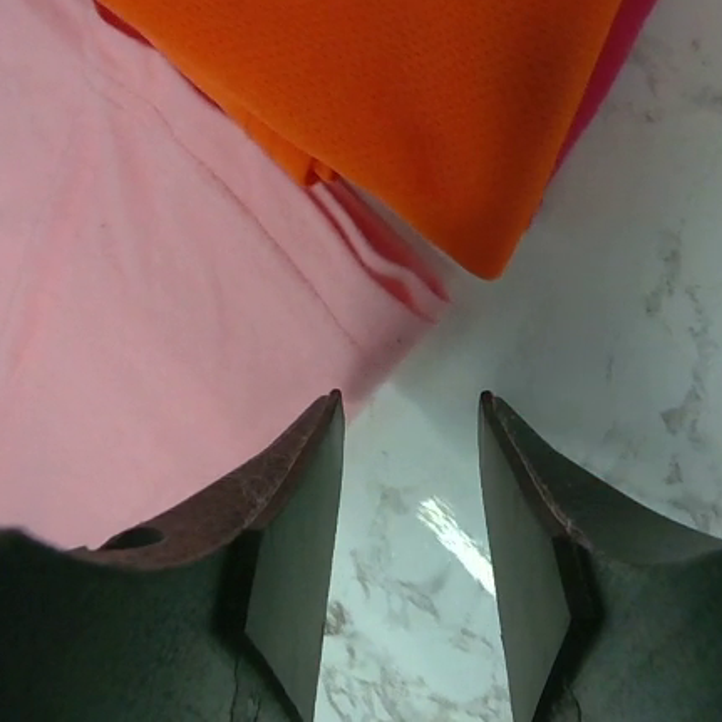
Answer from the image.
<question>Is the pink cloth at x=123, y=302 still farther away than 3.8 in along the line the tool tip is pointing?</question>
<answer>no</answer>
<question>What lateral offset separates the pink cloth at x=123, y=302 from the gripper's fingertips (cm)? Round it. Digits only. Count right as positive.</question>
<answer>-9</answer>
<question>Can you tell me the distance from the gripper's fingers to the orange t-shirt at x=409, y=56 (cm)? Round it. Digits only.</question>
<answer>8</answer>
